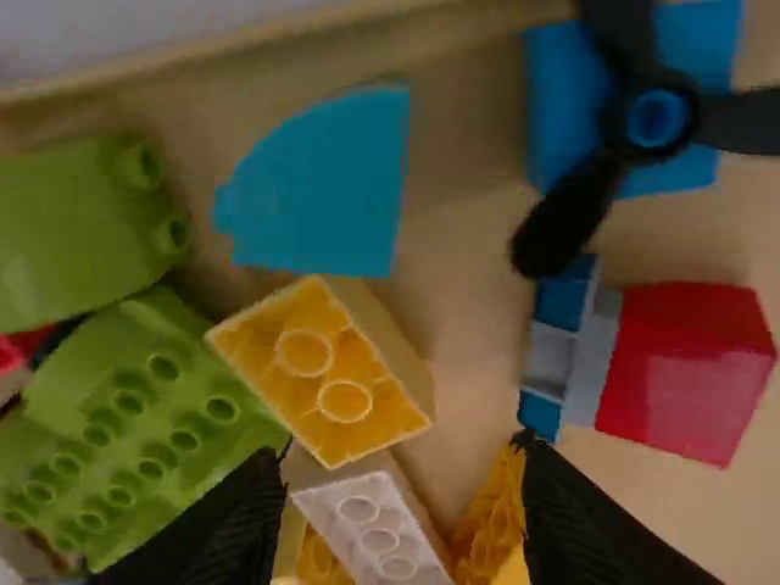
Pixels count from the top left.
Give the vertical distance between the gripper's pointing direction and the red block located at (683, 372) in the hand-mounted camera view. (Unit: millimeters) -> 12 mm up
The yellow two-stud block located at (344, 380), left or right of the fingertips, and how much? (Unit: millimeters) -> 14 mm to the left
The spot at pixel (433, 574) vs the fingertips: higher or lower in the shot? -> lower
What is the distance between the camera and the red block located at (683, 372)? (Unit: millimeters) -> 104 mm
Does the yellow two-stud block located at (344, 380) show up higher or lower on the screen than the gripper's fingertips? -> higher
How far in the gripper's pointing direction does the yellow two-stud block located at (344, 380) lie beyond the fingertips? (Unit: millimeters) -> 22 mm
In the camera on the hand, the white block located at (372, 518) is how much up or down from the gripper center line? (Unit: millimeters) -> 56 mm down
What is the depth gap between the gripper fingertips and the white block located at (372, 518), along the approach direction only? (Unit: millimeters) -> 34 mm
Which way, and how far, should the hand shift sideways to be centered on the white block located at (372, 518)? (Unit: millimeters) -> 9 mm to the left
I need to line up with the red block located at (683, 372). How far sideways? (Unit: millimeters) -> 62 mm to the right
